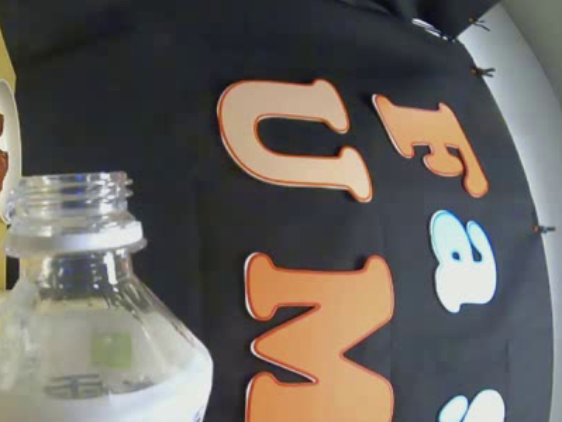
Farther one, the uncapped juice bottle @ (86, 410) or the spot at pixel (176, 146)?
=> When the uncapped juice bottle @ (86, 410) and the spot at pixel (176, 146) are compared by camera distance, the farther is the spot at pixel (176, 146).
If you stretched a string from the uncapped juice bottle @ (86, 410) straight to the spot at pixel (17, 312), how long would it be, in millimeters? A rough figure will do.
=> As the crow flies, the uncapped juice bottle @ (86, 410) to the spot at pixel (17, 312) is 27 millimeters.
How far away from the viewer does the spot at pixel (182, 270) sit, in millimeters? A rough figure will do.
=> The spot at pixel (182, 270) is at a depth of 691 millimeters.
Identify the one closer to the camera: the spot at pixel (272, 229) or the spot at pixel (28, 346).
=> Depth-wise, of the spot at pixel (272, 229) and the spot at pixel (28, 346), the nearer is the spot at pixel (28, 346).
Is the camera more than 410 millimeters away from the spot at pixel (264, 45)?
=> Yes
